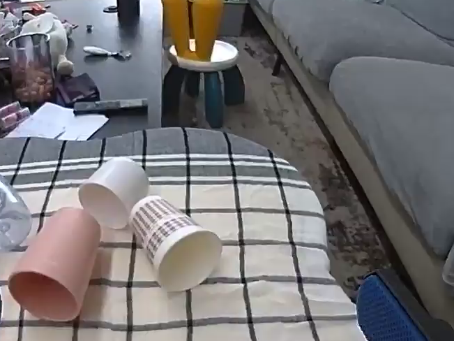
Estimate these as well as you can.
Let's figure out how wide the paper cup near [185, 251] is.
5.9 cm
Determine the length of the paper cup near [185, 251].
10.2 cm
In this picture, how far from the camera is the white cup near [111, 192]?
45.6 cm
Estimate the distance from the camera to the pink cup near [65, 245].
39.1 cm
